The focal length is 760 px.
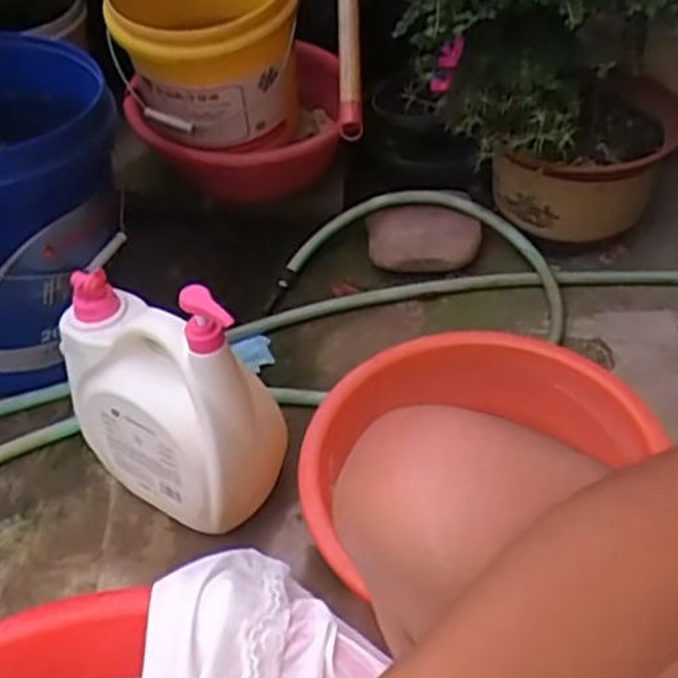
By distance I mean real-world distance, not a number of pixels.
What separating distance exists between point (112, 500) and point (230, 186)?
547mm

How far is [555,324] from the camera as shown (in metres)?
1.031

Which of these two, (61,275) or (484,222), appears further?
(484,222)

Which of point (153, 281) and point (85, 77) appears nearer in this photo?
point (85, 77)

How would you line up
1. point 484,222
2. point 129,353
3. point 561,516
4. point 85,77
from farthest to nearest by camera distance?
point 484,222, point 85,77, point 129,353, point 561,516

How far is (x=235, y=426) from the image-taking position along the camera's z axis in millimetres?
760

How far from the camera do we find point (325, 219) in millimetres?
1280

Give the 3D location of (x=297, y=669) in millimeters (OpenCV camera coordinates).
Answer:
(-30, 241, 557)

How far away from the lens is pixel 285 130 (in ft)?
3.937

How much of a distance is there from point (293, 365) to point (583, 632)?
825mm

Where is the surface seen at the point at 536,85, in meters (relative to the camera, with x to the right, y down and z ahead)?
(0.247, -0.316, 0.947)

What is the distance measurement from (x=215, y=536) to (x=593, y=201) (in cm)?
65.5

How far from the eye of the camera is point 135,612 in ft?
2.008

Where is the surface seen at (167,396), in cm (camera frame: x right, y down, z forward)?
(-17.1, 5.7, 75.7)

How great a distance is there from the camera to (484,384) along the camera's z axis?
862 mm

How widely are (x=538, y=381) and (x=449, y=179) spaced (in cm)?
43.1

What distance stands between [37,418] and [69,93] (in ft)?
1.486

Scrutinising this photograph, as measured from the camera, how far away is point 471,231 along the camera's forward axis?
1.129 meters

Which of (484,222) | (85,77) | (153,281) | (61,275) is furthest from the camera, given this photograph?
(153,281)

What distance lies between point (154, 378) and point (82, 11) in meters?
0.832

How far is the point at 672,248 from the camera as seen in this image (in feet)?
3.740

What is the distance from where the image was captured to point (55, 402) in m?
1.023

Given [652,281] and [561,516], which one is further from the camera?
[652,281]
